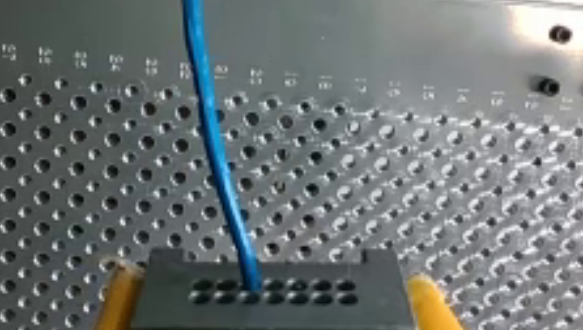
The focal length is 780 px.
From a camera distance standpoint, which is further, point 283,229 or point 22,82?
point 283,229

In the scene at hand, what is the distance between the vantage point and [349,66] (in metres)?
0.449

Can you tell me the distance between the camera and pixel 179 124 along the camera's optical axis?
0.455 m

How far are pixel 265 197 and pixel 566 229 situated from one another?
0.183 meters

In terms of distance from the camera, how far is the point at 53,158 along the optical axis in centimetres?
45.7

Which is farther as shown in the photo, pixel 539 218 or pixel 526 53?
pixel 539 218

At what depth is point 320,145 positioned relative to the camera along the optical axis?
1.515 feet

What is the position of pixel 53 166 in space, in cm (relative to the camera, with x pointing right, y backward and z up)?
(-14.0, -45.9, -0.1)

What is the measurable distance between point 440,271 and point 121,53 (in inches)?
9.11

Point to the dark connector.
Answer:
(267, 307)

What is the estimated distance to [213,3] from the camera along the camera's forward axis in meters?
0.436

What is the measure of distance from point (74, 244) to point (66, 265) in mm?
15

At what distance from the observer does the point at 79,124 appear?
0.452 m

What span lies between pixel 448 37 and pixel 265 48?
4.04 inches

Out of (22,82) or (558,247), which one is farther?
(558,247)

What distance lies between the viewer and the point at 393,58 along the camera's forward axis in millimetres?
449

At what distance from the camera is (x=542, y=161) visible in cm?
47.0

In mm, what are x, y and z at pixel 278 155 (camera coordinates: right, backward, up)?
(-8, -464, 5)
